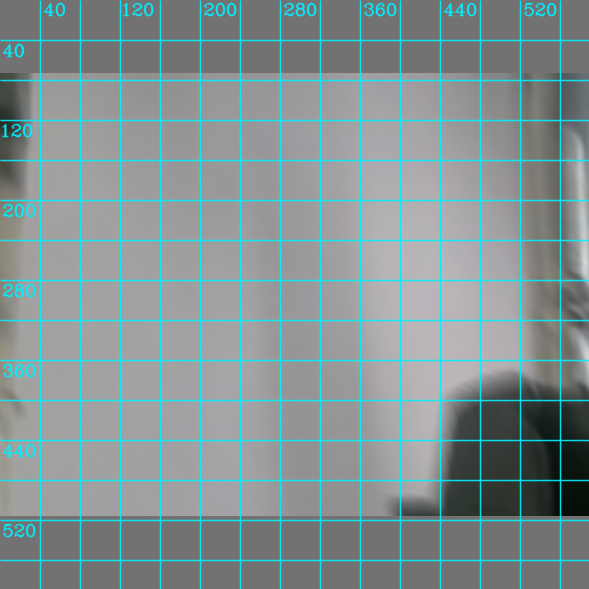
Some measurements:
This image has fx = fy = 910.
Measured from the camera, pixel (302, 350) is 22.2 cm away.
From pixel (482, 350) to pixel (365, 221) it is 4.7 cm.
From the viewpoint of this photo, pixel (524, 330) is 20.8 cm away.
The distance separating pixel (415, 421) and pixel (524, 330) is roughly 3.3 cm.
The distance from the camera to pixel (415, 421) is 20.6 cm.
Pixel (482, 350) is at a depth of 20.9 cm.
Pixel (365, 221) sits 23.3 cm from the camera.
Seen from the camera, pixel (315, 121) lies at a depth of 25.1 cm.
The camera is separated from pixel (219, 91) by 26.4 cm.
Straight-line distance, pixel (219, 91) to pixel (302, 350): 8.2 cm.
